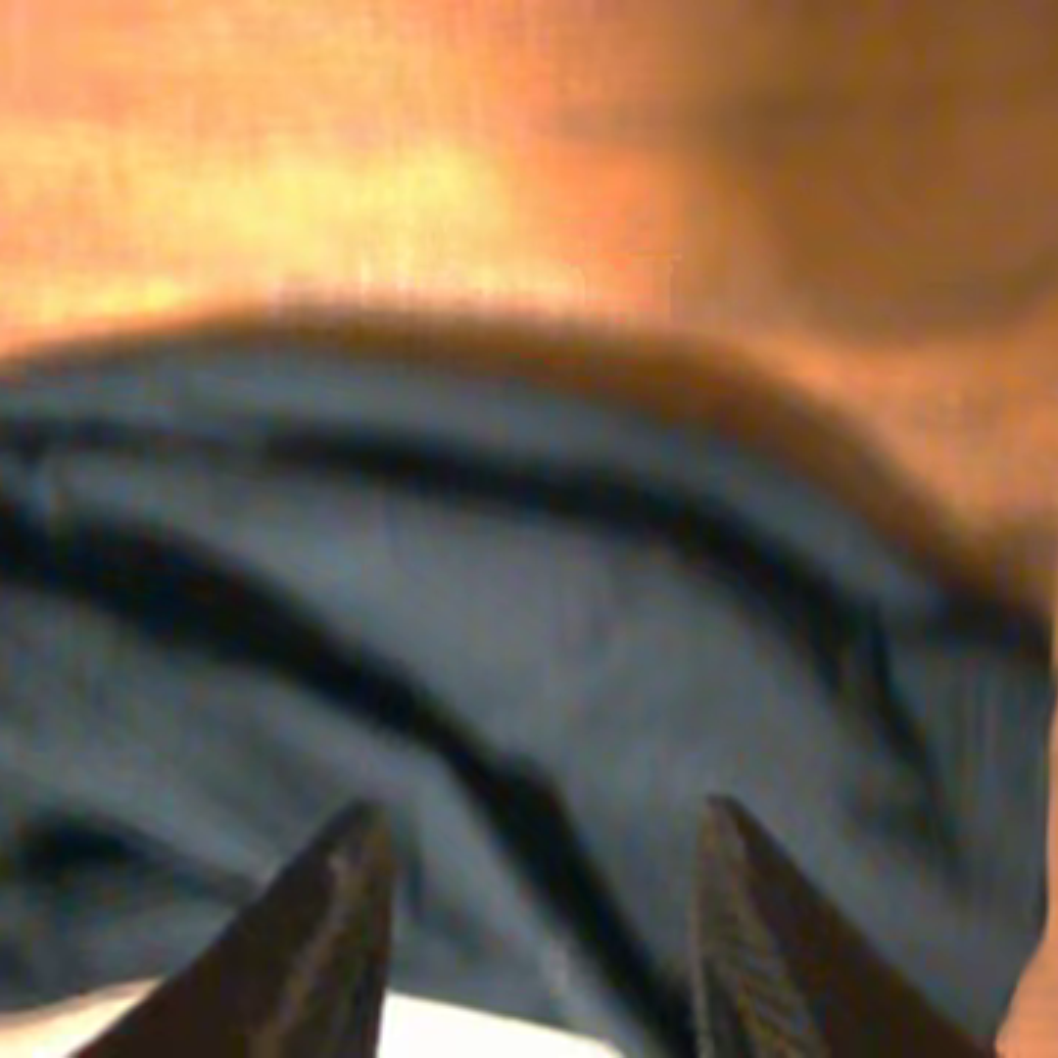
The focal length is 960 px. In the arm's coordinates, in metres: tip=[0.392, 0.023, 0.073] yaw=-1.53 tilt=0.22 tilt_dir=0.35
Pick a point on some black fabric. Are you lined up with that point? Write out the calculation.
Black fabric: at (192, 592)
Where the gripper would land: (573, 617)
Gap right in the picture: about -0.071 m
Gap up in the picture: about 0.004 m
Picture right, in the arm's axes = (cos(yaw), sin(yaw)) = (cos(-1.53), sin(-1.53)) = (0.041, -0.999)
Picture up, in the arm's axes = (-sin(yaw), cos(yaw)) = (0.999, 0.041)
Move = gap right * picture right + gap up * picture up = -0.071 * (0.041, -0.999) + 0.004 * (0.999, 0.041) = (0.001, 0.071) m
Target = tip + move = (0.392, 0.023) + (0.001, 0.071) = (0.393, 0.094) m
Length of the move = sqrt(0.001^2 + 0.071^2) = 0.071 m
Lined up (within 0.02 m)? 0.071 >= 0.02, so no
